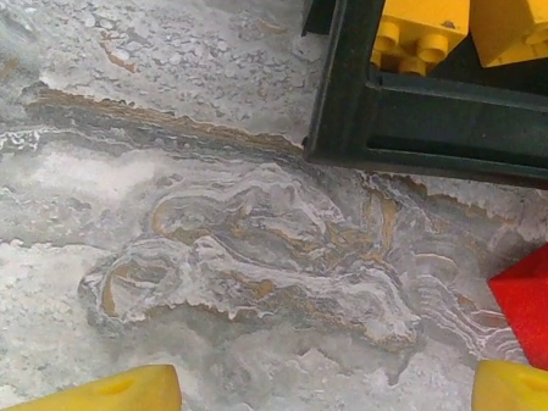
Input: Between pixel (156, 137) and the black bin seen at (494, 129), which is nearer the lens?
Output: The black bin seen at (494, 129).
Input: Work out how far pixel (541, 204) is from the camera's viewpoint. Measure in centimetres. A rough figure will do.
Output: 17cm.
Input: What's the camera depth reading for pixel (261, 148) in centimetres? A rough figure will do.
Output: 16cm.
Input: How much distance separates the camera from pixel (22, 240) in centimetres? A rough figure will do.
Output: 15cm.
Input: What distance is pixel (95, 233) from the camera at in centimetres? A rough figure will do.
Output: 15cm.
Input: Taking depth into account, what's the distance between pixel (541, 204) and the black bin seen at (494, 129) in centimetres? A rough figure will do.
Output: 6cm.
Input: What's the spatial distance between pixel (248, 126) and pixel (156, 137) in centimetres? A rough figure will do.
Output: 3cm.
